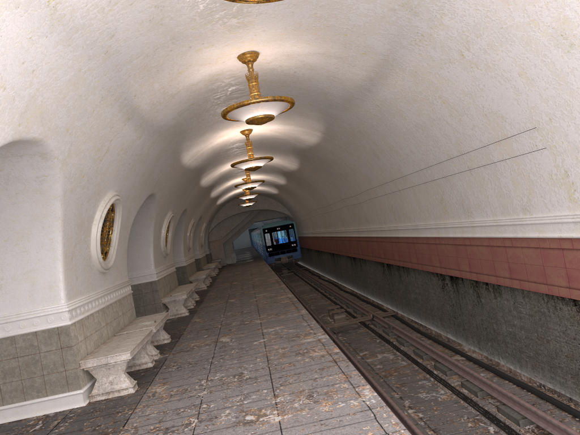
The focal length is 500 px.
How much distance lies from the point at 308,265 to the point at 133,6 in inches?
1024

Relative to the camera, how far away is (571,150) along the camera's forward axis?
491 centimetres

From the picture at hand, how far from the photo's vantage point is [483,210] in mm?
7046

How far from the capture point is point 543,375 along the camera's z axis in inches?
256

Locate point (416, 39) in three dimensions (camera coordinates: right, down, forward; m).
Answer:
(1.41, -1.98, 5.61)

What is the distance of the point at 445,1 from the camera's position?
186 inches

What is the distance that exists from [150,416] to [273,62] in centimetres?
488

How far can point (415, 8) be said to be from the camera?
5051mm

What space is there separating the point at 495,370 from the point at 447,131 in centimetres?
350

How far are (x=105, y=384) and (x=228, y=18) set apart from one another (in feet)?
14.9

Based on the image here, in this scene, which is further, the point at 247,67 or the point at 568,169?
the point at 247,67

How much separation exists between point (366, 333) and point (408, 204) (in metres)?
3.47

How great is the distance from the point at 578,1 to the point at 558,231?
2545 mm

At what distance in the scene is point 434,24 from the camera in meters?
5.17

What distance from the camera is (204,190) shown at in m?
17.8

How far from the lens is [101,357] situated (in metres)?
6.04

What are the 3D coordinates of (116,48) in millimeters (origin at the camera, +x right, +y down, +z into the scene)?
(-1659, -1616, 4816)

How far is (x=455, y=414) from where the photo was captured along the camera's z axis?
255 inches

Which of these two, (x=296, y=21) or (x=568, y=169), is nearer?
(x=568, y=169)

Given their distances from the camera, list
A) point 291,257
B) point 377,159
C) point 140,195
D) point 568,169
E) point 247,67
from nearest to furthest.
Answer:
point 568,169 < point 247,67 < point 140,195 < point 377,159 < point 291,257

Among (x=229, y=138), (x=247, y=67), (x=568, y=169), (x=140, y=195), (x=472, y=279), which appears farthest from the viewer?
(x=229, y=138)

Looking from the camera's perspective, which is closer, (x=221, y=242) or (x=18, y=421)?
(x=18, y=421)

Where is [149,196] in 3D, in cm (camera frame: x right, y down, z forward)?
(-303, -45, 1085)
